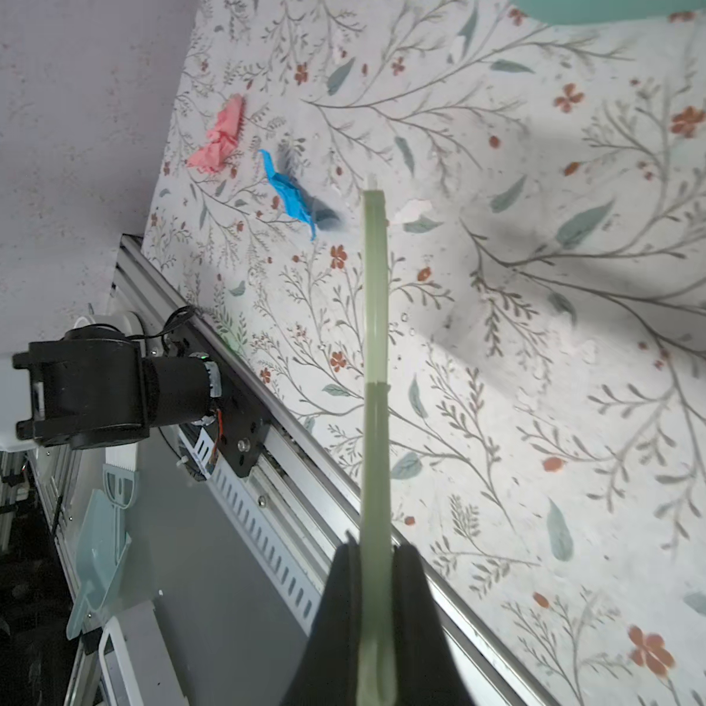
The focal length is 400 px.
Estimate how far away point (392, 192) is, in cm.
28.5
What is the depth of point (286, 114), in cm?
36.0
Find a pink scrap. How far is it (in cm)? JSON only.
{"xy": [208, 160], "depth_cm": 40.3}
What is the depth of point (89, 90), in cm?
48.7
